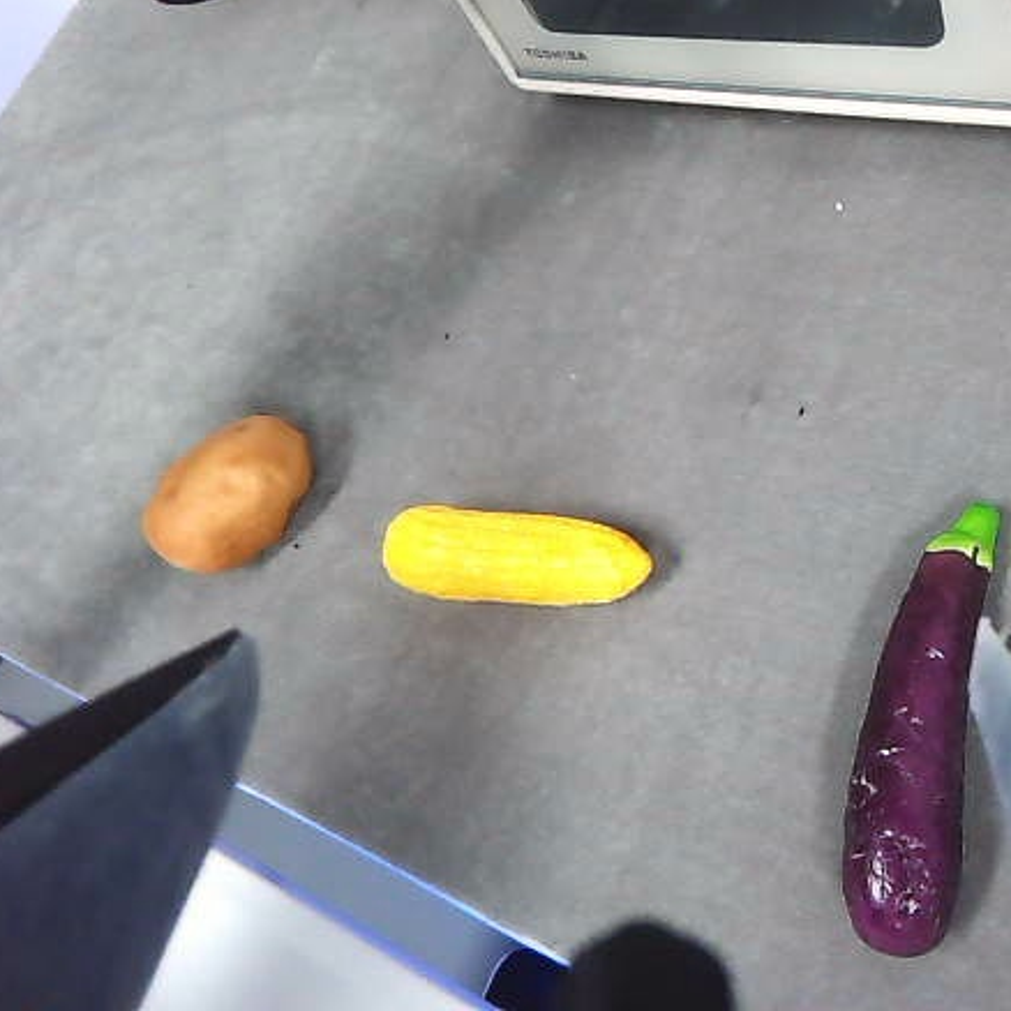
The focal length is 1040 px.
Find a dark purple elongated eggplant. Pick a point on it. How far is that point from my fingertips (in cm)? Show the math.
Where the fingertips would meet: pixel (638, 703), depth ≈ 12.3 cm
Dark purple elongated eggplant: pixel (926, 721), depth ≈ 36.8 cm
Ahead = object depth − fingertip depth = 36.8 − 12.3 = 24.5 cm
Right of the fingertips ≈ 10.3 cm
Down from the fingertips ≈ 6.5 cm
Distance = √(ahead² + right² + down²) = √(24.5² + 10.3² + 6.5²) = 27.4 cm
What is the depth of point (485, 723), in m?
0.473
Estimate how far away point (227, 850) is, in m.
0.504
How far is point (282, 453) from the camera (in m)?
0.540
